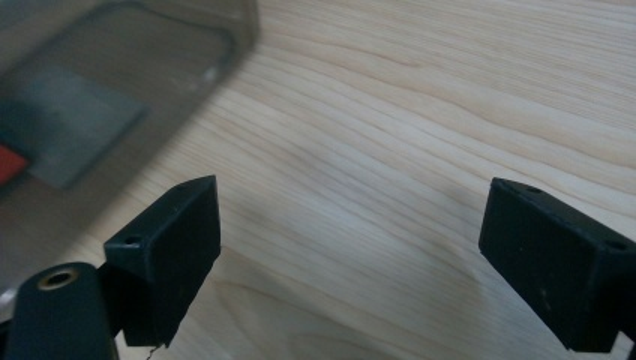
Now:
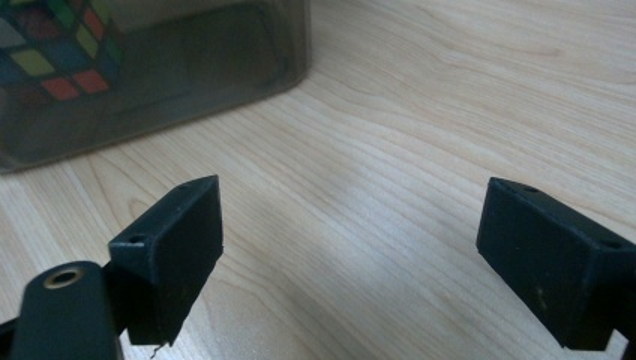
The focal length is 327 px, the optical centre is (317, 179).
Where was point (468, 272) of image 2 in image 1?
[232, 100]
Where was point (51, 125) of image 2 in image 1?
out of view
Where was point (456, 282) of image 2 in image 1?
[221, 108]
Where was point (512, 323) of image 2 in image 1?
[257, 125]
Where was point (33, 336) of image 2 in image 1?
on the gripper
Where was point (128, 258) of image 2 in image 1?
on the gripper
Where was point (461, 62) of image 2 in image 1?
out of view
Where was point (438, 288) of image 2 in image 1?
[206, 114]
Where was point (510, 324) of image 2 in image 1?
[256, 126]
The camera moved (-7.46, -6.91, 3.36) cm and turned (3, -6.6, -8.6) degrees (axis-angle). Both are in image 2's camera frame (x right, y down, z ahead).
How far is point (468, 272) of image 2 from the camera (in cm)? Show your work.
Match in image 1: (232, 100)
Lens distortion: small
Without the rotation = (232, 100) rotated by (-3, 6.6, 8.6) degrees = (283, 111)
Disparity in x = 283 - 468 = -185 px
Pixels from centre = 283 - 317 = -34 px
Depth = (focal length * move right - pixels from centre * move ahead) / disparity = (327 * (-7.46) - (-34) * 3.36) / (-185) = (-2439.42 - (-114.24)) / (-185) = -2325.18 / (-185) = 12.6 cm
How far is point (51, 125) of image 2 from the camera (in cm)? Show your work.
Match in image 1: out of view, so can't triangulate
Estimated depth: about 15.6 cm
